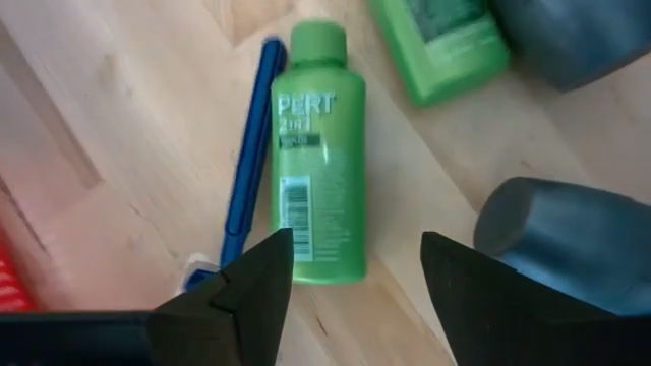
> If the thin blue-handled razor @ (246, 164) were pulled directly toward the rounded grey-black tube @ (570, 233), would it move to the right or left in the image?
right
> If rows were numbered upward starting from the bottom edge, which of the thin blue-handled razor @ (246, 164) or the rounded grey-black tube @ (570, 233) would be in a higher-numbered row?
the thin blue-handled razor
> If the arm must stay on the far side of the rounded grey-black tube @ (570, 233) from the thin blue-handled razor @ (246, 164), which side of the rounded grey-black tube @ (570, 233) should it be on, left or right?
right
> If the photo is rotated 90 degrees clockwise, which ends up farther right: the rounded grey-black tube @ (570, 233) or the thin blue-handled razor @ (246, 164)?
the thin blue-handled razor
